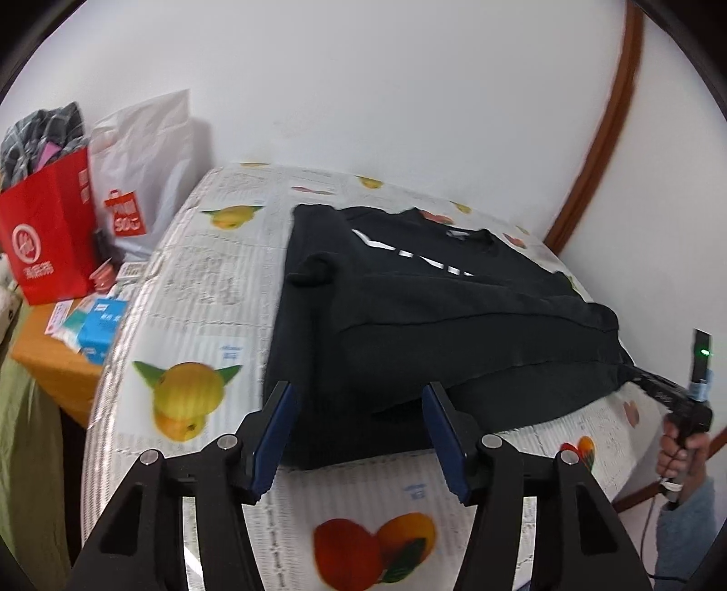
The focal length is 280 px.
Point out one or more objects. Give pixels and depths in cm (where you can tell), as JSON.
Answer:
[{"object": "fruit-printed counter", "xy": [191, 292], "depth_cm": 21.7}, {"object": "black shirt", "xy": [436, 318]}]

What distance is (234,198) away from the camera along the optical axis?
0.347 m

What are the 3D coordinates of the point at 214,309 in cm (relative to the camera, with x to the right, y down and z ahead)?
(-12.4, -0.4, 21.3)

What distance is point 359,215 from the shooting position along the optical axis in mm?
364

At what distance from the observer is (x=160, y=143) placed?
0.306 meters

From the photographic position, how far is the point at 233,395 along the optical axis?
169 mm

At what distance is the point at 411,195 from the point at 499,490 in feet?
1.933

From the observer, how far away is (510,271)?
402 mm

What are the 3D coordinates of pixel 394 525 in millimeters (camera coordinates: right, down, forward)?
(21, 129, 134)

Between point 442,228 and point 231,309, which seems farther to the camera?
point 442,228

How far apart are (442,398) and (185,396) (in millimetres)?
161

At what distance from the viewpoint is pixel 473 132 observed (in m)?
0.502

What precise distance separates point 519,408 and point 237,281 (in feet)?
0.931

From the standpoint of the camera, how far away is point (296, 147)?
0.474m

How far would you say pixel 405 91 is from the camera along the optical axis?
423mm

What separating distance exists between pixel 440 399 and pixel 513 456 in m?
0.037

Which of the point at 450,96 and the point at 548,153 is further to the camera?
the point at 548,153

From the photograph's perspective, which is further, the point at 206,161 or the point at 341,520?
the point at 206,161
